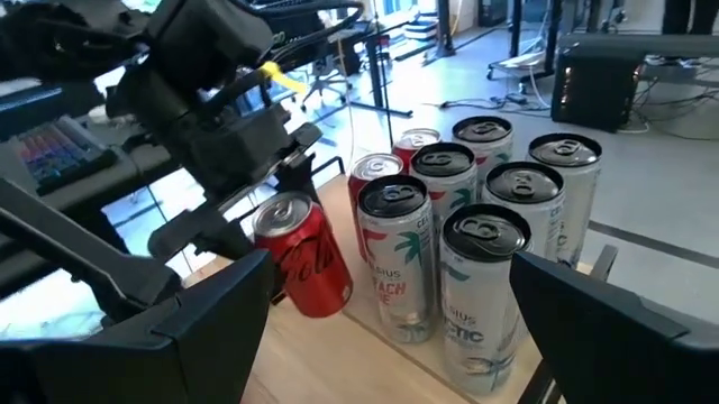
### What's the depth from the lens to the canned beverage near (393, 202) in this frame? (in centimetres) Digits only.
27.3

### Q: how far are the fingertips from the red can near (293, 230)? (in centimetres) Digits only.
21.0

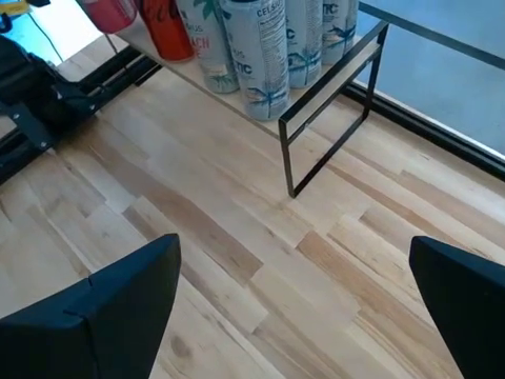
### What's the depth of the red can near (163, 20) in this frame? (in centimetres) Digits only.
41.8

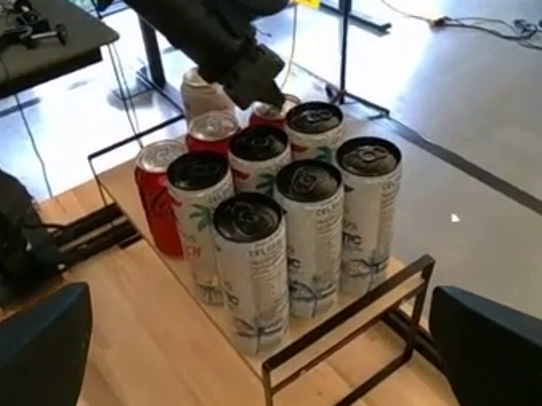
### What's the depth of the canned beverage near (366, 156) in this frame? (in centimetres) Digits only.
44.2

